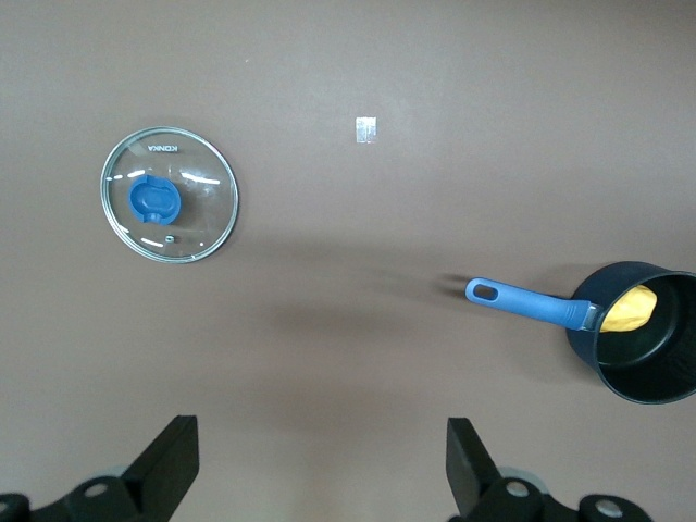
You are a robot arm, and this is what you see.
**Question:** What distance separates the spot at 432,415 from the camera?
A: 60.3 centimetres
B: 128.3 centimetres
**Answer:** A

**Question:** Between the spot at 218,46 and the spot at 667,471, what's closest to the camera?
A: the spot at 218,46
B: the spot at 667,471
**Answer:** A

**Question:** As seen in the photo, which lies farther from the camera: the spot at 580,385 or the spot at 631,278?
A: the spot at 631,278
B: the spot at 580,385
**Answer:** B

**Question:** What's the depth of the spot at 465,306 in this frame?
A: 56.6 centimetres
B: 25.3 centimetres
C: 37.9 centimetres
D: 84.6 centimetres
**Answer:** A

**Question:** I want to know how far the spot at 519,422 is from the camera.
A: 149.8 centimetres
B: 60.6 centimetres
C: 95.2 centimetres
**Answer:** B

